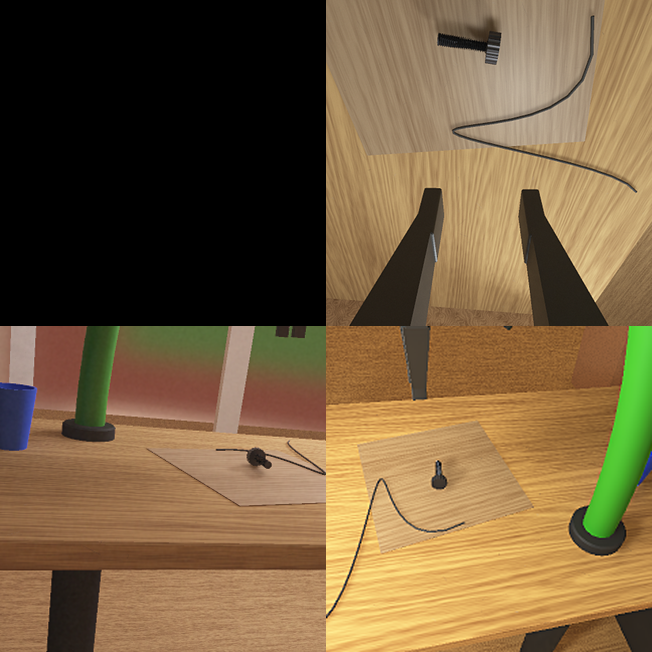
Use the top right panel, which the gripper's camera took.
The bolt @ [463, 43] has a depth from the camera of 26.3 cm.
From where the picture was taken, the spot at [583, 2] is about 25.8 cm away.
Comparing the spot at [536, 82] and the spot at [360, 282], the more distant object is the spot at [360, 282].
